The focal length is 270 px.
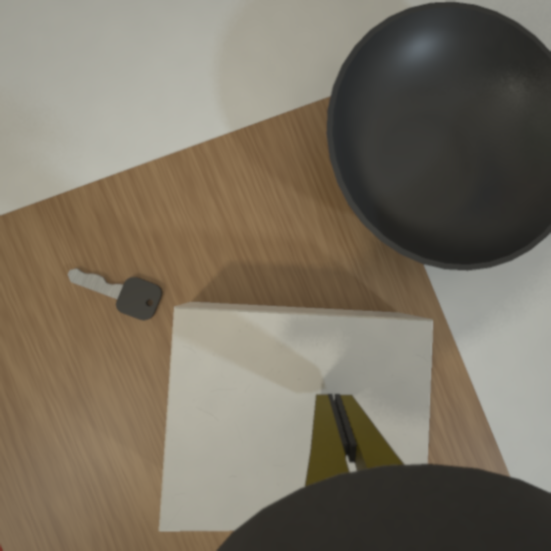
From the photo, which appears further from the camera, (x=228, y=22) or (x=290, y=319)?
(x=228, y=22)

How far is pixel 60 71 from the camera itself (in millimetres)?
154

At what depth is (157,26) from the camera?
0.522 ft

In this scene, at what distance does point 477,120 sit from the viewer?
16.6 cm

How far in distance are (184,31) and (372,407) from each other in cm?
23.0

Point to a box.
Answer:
(269, 400)

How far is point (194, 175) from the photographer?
15.8 cm

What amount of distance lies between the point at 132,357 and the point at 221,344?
0.210ft

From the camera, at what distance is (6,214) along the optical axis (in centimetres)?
15.0

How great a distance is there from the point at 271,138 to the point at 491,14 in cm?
12.6

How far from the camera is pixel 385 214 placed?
158 millimetres

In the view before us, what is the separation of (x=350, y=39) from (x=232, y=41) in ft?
0.24

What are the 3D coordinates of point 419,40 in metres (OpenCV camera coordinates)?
(0.078, -0.127, 0.149)

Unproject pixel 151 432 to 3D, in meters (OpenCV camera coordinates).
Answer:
(-0.069, 0.088, 0.153)

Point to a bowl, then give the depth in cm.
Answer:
(446,135), 16.6 cm

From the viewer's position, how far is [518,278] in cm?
17.2

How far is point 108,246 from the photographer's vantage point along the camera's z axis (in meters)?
0.15

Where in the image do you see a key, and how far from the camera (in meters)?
(124,293), 0.151 meters

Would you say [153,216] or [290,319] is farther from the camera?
[153,216]
